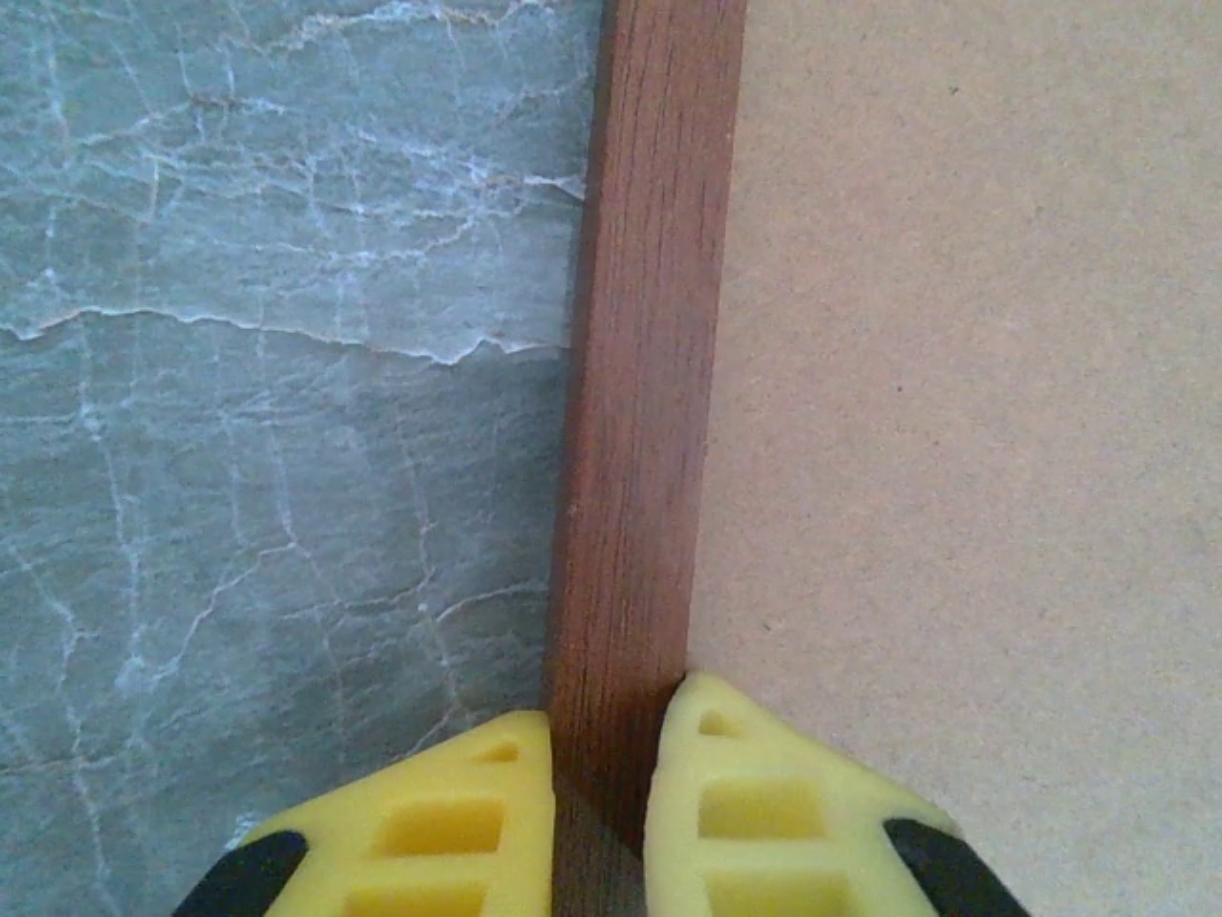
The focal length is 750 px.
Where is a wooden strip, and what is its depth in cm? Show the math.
Pixel: (669, 58)
Edges: (568, 413), (705, 425)
Span in the image = √((705 − 568)² + (425 − 413)²) = 138 px
Real span ≈ 1.7 cm
Distance from the camera = focal length × real span ÷ span in the image = 750 × 1.7 ÷ 138 = 9.2 cm
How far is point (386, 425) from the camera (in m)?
0.10
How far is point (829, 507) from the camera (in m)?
0.10
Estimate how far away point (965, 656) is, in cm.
10.9
